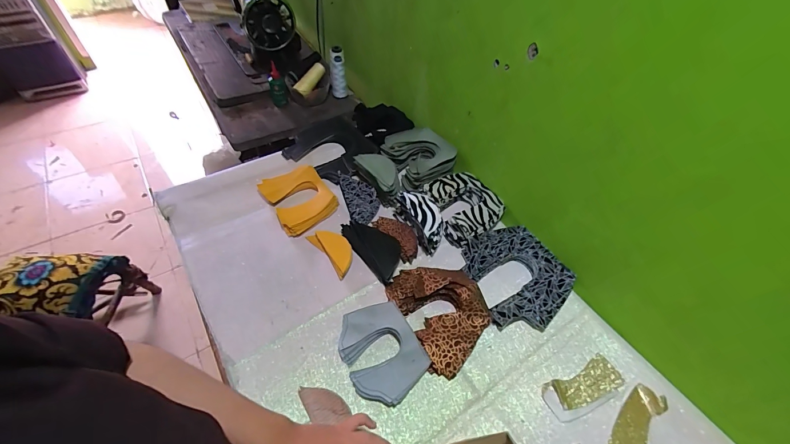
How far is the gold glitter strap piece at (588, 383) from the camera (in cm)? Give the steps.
Edge pixels: (550, 410), (619, 371)
True size ≈ 12.6 cm
Apparent size = √((619 - 550)² + (410 - 371)²) = 79 px
Focal length ≈ 340 px
Distance from the camera = focal length × true size / apparent size = 340 × 12.6 / 79 = 54.2 cm
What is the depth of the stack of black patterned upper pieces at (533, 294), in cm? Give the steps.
Edge pixels: (471, 239), (554, 317)
True size ≈ 21.5 cm
Apparent size = √((554 - 471)² + (317 - 239)²) = 114 px
Distance from the camera = focal length × true size / apparent size = 340 × 21.5 / 114 = 64.1 cm
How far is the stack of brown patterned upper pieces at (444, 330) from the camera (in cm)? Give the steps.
Edge pixels: (401, 270), (460, 370)
True size ≈ 20.1 cm
Apparent size = √((460 - 401)² + (370 - 270)²) = 116 px
Distance from the camera = focal length × true size / apparent size = 340 × 20.1 / 116 = 58.9 cm
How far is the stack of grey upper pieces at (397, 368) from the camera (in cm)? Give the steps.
Edge pixels: (347, 313), (401, 401)
True size ≈ 16.7 cm
Apparent size = √((401 - 347)² + (401 - 313)²) = 103 px
Distance from the camera = focal length × true size / apparent size = 340 × 16.7 / 103 = 55.1 cm
